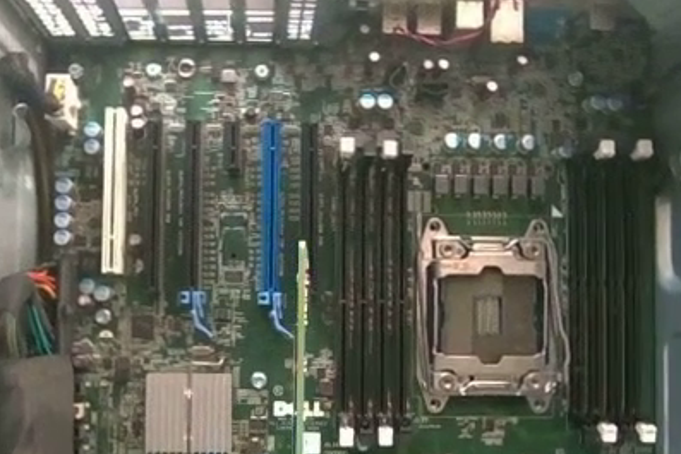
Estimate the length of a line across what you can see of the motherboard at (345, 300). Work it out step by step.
Real size ≈ 30.3 cm
Endpoints: (76, 302), (651, 299)
Apparent size = √((651 − 76)² + (302 − 299)²) = 575 px
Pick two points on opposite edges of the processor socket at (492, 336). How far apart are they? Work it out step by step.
Real size ≈ 8.3 cm
Endpoints: (492, 237), (492, 394)
Apparent size = 394 − 237 = 157 px
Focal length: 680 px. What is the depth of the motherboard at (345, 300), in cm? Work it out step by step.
Depth = focal length × real size / apparent size = 680 × 30.3 / 575 = 35.8 cm
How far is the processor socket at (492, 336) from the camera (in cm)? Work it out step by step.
Depth = focal length × real size / apparent size = 680 × 8.3 / 157 = 35.9 cm
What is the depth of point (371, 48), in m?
0.36
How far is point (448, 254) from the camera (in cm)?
35.3
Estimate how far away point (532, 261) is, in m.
0.35
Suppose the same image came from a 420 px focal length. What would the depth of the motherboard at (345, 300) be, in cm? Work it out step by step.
Depth = focal length × real size / apparent size = 420 × 30.3 / 575 = 22.1 cm
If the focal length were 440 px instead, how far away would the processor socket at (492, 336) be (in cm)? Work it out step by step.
Depth = focal length × real size / apparent size = 440 × 8.3 / 157 = 23.3 cm
